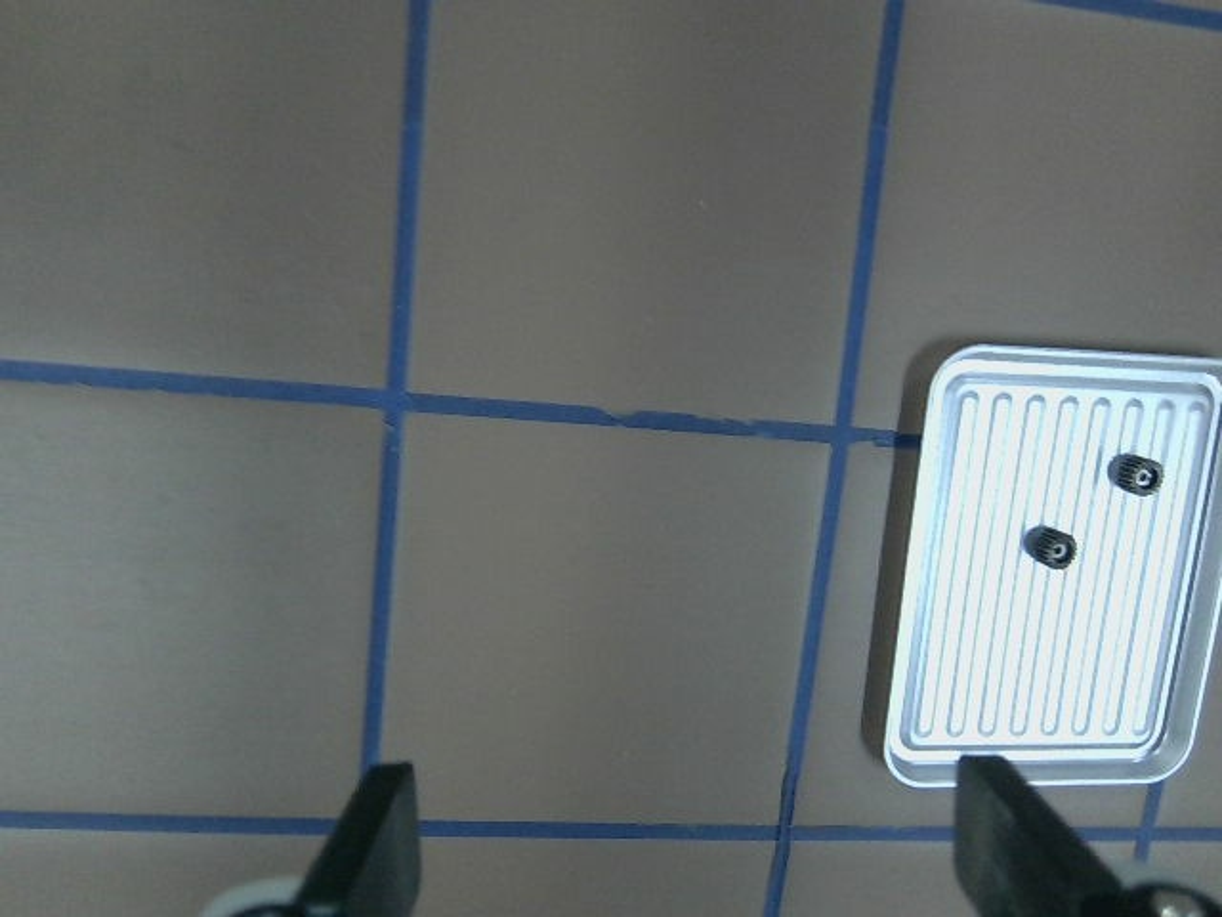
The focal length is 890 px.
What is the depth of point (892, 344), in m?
0.455
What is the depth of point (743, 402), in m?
0.454
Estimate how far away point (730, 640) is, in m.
0.477
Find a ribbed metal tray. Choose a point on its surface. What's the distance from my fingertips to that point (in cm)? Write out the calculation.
Where the fingertips would meet: at (680, 780), depth: about 16.0 cm
Ribbed metal tray: at (1051, 663), depth: about 49.7 cm
Forward = object depth - fingertip depth = 49.7 - 16.0 = 33.7 cm
Right of the fingertips: about 23.4 cm
Down from the fingertips: about 5.6 cm
Total distance = sqrt(forward^2 + right^2 + down^2) = sqrt(33.7^2 + 23.4^2 + 5.6^2) = 41.4 cm
